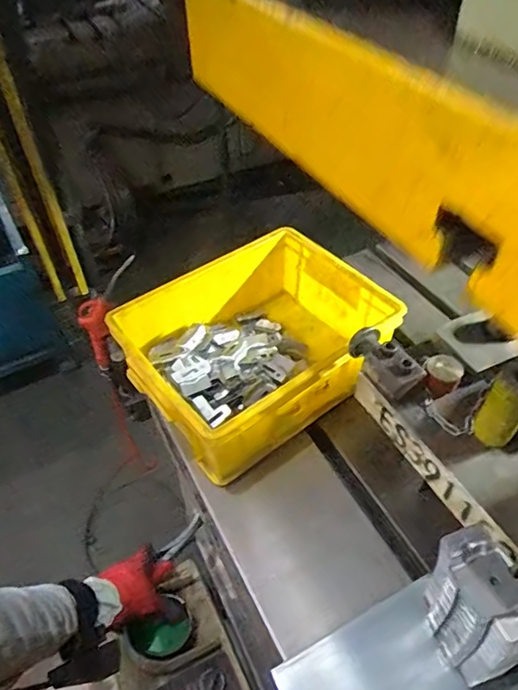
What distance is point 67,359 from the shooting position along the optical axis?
2.090m

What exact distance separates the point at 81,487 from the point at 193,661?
1372mm

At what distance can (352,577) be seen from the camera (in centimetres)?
59.3

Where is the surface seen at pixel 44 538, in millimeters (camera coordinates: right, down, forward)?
(-792, 711, 1838)

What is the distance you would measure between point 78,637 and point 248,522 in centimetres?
22.3

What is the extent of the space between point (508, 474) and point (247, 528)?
30.8cm

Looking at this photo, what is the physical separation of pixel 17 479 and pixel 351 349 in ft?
5.682

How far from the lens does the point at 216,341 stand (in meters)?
0.738

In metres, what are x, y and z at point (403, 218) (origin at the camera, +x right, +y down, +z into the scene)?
(0.079, -0.070, 0.275)

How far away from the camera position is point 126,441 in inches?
73.98

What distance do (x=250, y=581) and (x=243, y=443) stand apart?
0.162 m

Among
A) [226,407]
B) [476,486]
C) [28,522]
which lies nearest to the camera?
[476,486]

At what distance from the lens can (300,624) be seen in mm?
559

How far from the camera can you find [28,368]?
2.041m

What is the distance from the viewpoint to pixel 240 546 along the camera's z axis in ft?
1.998

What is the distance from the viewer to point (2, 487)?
1.907m

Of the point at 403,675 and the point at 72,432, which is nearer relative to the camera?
the point at 403,675

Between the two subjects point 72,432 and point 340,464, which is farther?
point 72,432

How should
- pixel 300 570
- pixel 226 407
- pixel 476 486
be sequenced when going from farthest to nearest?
pixel 226 407 → pixel 300 570 → pixel 476 486

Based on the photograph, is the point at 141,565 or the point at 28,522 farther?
the point at 28,522

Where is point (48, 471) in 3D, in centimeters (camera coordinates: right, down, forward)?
(-80.3, 48.0, 190.1)

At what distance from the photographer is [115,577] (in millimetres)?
601

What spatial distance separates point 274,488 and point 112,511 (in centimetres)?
135.2
